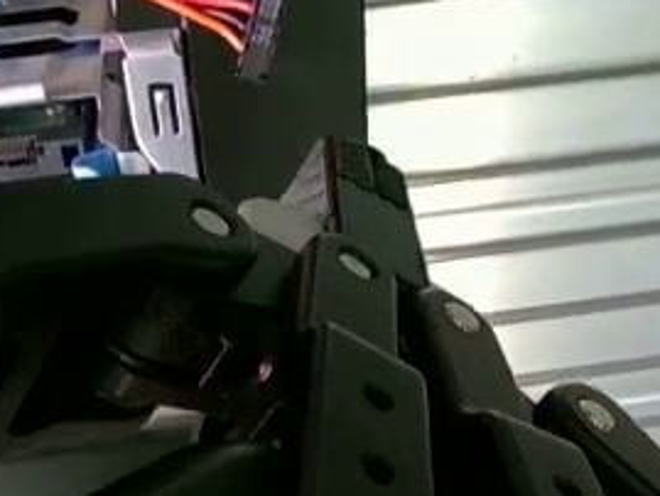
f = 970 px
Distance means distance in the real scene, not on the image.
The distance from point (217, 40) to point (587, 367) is 34.7 centimetres.
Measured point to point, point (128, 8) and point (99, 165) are 3.9 centimetres apart.
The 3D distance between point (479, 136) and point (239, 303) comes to 31.0 centimetres.
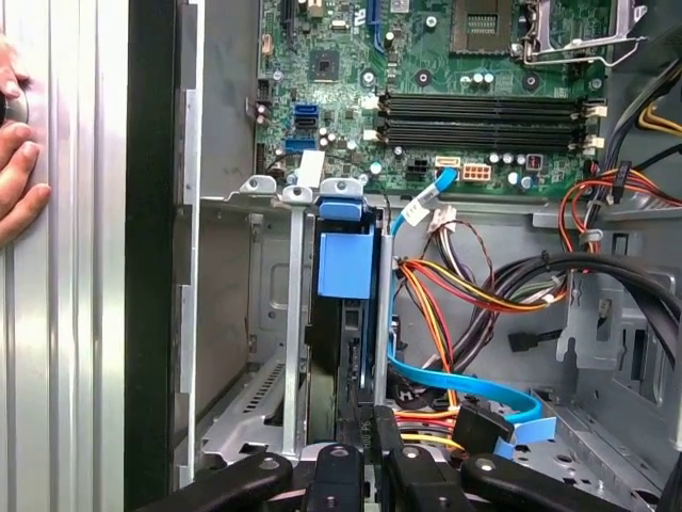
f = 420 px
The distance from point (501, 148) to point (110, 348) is 35.1 centimetres.
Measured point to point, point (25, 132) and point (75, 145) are 3.6 centimetres apart.
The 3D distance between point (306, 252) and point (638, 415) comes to 21.6 centimetres.
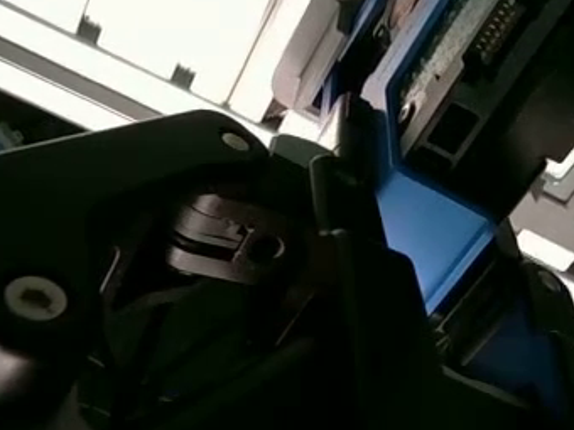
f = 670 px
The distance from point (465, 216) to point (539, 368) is 3.4 centimetres.
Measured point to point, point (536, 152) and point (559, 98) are 1.1 centimetres apart.
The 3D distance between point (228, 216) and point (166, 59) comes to 18.1 centimetres.
